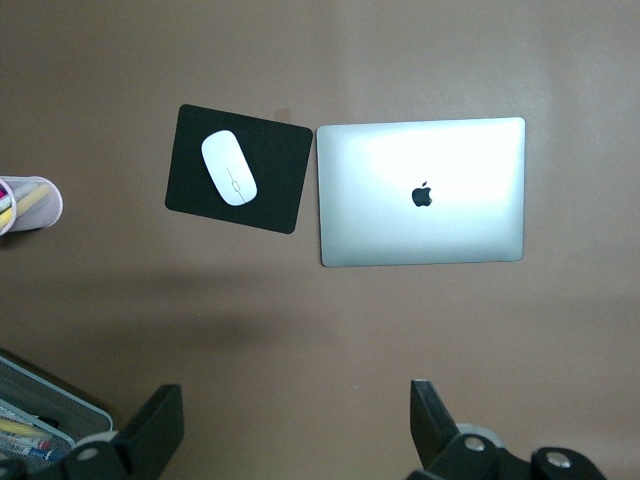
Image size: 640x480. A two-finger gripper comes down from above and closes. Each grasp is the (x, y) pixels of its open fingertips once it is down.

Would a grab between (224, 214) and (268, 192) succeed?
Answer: No

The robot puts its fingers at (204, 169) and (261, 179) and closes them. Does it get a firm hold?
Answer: Yes

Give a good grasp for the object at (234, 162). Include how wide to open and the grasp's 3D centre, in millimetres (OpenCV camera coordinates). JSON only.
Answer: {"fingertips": [[208, 178], [253, 158]], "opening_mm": 76, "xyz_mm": [-139, -114, 584]}

